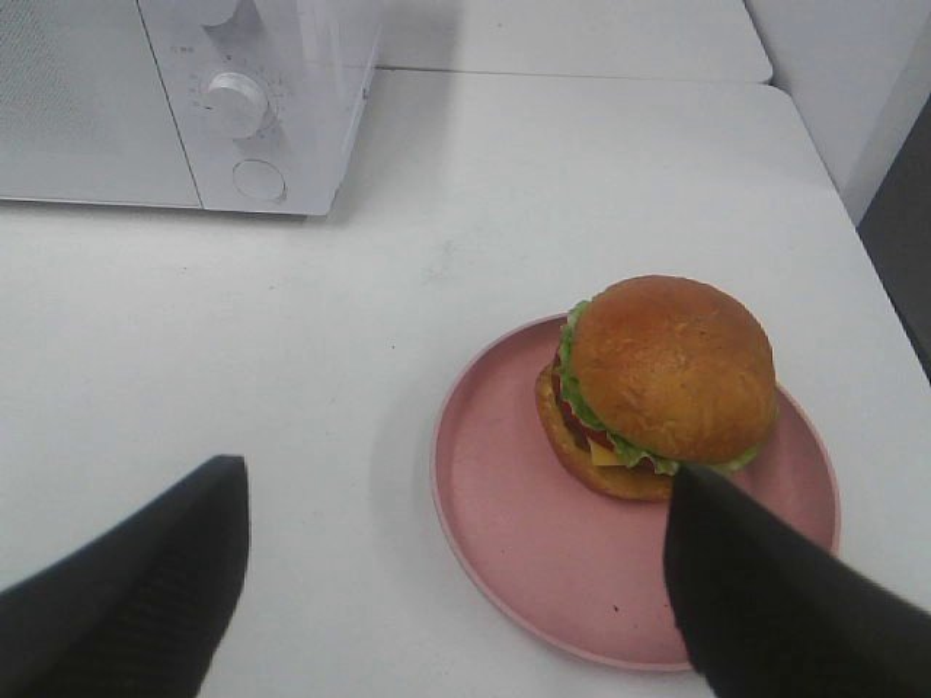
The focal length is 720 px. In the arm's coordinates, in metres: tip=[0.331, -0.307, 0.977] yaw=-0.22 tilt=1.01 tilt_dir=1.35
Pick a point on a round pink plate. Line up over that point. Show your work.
Round pink plate: at (524, 559)
Where the gripper would land: below the picture
Gap right in the picture: about 0.034 m
Gap up in the picture: about 0.076 m
Picture right, in the arm's axes = (cos(yaw), sin(yaw)) = (cos(-0.22), sin(-0.22)) = (0.976, -0.218)
Picture up, in the arm's axes = (-sin(yaw), cos(yaw)) = (0.218, 0.976)
Move = gap right * picture right + gap up * picture up = 0.034 * (0.976, -0.218) + 0.076 * (0.218, 0.976) = (0.050, 0.067) m
Target = tip + move = (0.331, -0.307) + (0.050, 0.067) = (0.381, -0.240) m
Length of the move = sqrt(0.050^2 + 0.067^2) = 0.084 m
Lined up before moving (within 0.02 m)? 0.084 >= 0.02, so no
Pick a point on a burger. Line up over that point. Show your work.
Burger: at (662, 381)
Where the gripper would land: below the picture
Gap right in the picture: about 0.089 m
Gap up in the picture: about 0.120 m
Picture right, in the arm's axes = (cos(yaw), sin(yaw)) = (cos(-0.22), sin(-0.22)) = (0.976, -0.218)
Picture up, in the arm's axes = (-sin(yaw), cos(yaw)) = (0.218, 0.976)
Move = gap right * picture right + gap up * picture up = 0.089 * (0.976, -0.218) + 0.120 * (0.218, 0.976) = (0.113, 0.098) m
Target = tip + move = (0.331, -0.307) + (0.113, 0.098) = (0.444, -0.209) m
Length of the move = sqrt(0.113^2 + 0.098^2) = 0.150 m
Lined up before moving (within 0.02 m)? 0.150 >= 0.02, so no
